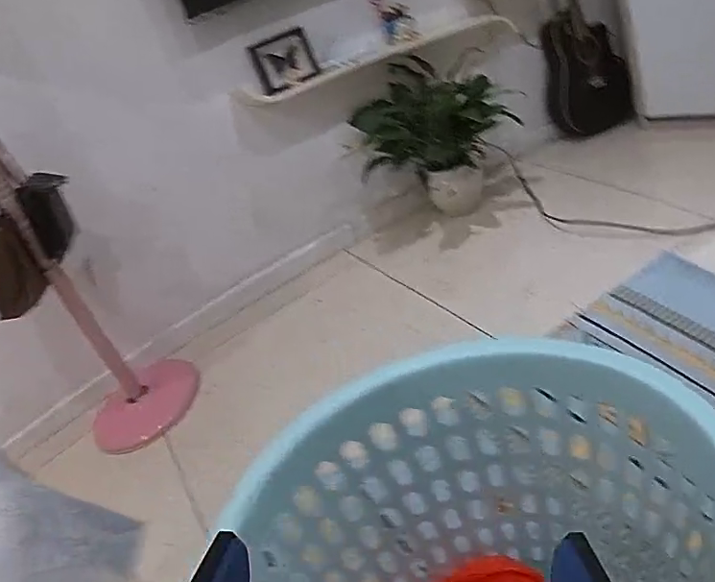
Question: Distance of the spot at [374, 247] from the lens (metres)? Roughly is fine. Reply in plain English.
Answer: The distance between the lens and the spot at [374, 247] is 1.9 metres.

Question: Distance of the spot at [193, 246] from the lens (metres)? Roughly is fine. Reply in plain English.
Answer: The distance between the lens and the spot at [193, 246] is 1.8 metres.

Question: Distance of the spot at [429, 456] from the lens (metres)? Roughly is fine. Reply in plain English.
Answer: The distance between the lens and the spot at [429, 456] is 0.4 metres.

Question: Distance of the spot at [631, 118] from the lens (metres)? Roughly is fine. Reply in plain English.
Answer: The distance between the lens and the spot at [631, 118] is 2.2 metres.

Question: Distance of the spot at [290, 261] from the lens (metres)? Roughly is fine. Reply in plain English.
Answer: The distance between the lens and the spot at [290, 261] is 1.9 metres.

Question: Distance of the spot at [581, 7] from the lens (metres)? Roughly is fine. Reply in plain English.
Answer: The distance between the lens and the spot at [581, 7] is 2.1 metres.

